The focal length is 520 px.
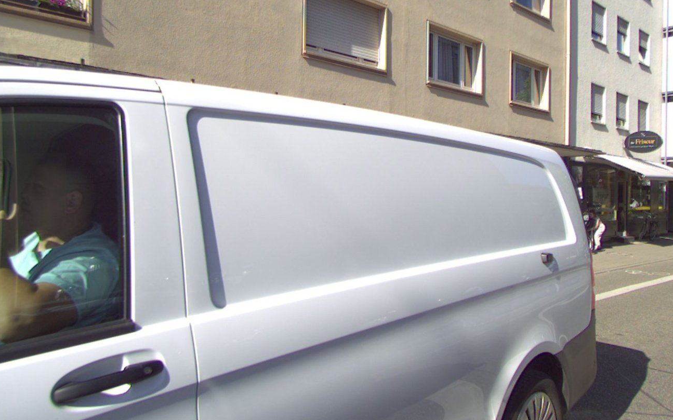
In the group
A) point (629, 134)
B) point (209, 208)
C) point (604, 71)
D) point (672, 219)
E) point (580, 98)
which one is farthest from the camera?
point (672, 219)

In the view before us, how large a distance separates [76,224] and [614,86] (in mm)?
21314

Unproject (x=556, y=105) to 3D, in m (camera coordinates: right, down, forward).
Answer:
(6.87, -3.17, 16.31)

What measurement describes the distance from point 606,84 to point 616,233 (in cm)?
523

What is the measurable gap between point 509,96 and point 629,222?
959 centimetres

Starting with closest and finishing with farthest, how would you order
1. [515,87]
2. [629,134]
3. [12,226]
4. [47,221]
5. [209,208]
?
1. [12,226]
2. [47,221]
3. [209,208]
4. [515,87]
5. [629,134]

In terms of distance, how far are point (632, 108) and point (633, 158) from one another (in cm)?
286

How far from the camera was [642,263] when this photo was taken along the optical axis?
44.6 ft

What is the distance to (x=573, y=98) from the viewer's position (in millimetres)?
17050

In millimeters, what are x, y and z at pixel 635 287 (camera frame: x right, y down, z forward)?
(5385, 1339, 9562)

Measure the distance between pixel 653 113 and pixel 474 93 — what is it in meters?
13.0

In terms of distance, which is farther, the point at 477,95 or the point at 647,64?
the point at 647,64

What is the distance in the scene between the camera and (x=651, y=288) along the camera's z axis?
943 cm

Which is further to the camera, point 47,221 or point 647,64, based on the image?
point 647,64

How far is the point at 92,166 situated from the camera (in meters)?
1.43

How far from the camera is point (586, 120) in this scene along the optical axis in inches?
698

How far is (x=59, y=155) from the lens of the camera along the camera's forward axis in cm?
124

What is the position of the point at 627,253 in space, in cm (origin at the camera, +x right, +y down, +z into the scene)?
(864, 124, 1571)

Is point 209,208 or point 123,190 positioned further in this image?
point 209,208

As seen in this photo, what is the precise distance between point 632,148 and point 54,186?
22884 millimetres

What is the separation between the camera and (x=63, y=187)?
143 cm

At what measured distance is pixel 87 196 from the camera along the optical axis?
4.80 ft

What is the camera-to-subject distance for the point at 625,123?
66.4 feet
